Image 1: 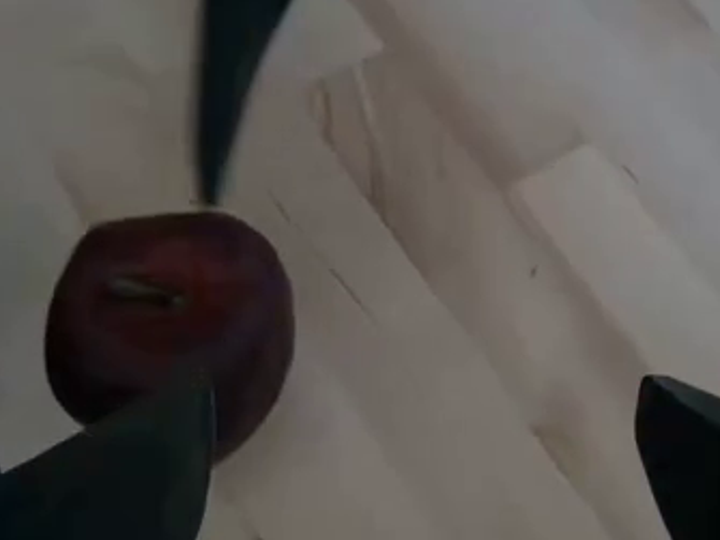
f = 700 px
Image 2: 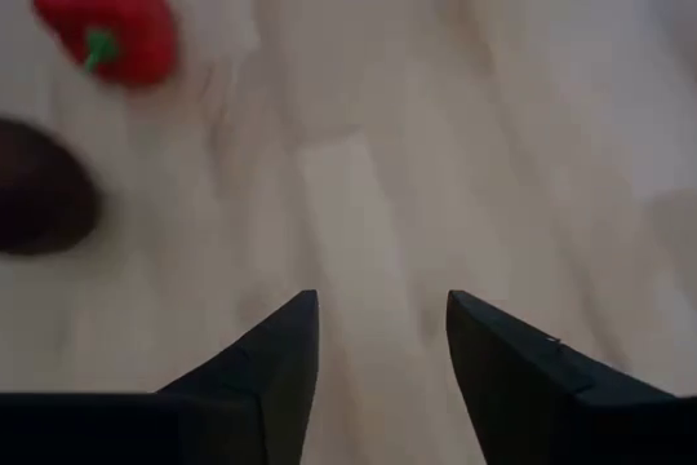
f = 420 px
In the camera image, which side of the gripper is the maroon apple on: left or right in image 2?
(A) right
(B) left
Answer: (B) left
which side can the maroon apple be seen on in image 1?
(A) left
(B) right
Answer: (A) left
